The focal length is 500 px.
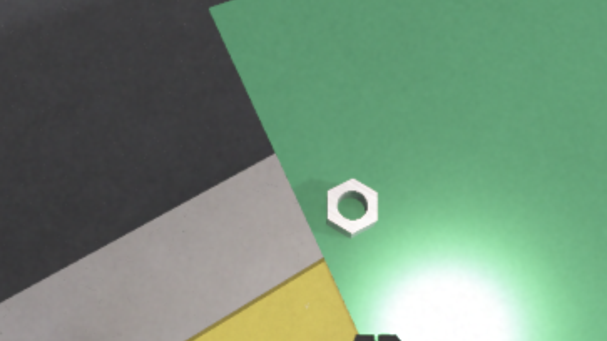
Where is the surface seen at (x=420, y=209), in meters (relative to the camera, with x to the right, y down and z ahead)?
(0.048, 0.016, 0.201)

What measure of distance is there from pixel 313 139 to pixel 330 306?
0.07m

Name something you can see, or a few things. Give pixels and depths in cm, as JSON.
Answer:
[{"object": "nut", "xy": [357, 194], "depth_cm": 19.7}]

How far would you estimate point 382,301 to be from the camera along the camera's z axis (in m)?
0.19

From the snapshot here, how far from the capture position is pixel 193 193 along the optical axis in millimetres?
1011

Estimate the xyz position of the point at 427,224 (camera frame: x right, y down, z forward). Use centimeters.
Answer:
(5.1, 2.2, 19.9)

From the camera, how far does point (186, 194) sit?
1.00 metres

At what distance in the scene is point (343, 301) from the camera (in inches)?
7.44

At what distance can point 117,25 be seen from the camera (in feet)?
1.76

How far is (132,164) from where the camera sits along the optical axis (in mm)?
790

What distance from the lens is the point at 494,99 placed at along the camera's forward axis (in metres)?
0.22

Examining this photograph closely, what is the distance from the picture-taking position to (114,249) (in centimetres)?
99.7
